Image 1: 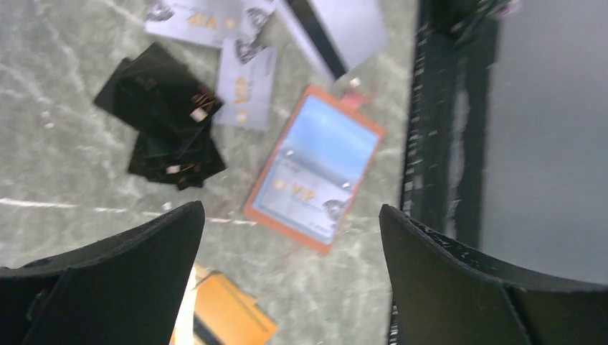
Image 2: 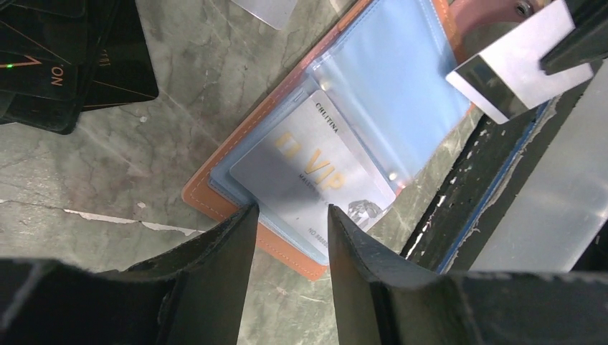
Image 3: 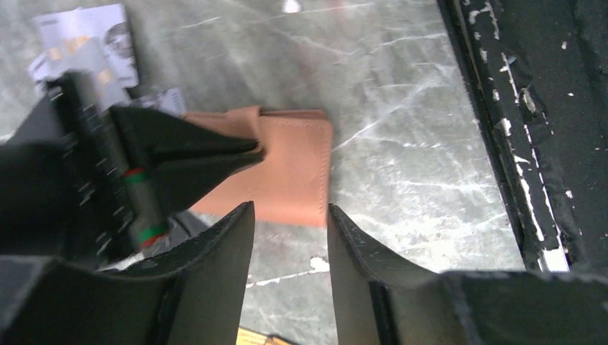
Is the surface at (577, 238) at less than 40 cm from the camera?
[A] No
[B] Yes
[B] Yes
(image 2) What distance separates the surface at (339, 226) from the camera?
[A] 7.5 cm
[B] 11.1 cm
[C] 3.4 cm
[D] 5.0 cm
[B] 11.1 cm
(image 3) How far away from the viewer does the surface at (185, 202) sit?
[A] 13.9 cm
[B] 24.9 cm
[A] 13.9 cm
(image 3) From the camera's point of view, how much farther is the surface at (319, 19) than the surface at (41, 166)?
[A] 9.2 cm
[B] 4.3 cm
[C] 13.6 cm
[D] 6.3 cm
[D] 6.3 cm
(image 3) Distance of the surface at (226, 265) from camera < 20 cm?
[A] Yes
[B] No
[A] Yes
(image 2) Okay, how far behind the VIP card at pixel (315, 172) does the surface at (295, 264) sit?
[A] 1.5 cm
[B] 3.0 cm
[B] 3.0 cm
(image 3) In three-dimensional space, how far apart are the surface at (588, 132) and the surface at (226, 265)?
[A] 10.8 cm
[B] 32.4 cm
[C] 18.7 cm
[C] 18.7 cm
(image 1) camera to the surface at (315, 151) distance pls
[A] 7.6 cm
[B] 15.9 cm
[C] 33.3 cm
[C] 33.3 cm
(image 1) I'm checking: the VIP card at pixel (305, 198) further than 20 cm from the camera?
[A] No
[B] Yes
[B] Yes
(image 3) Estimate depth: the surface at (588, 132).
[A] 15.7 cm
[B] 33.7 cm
[A] 15.7 cm
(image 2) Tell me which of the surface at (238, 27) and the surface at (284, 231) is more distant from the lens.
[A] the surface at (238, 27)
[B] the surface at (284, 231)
[B] the surface at (284, 231)
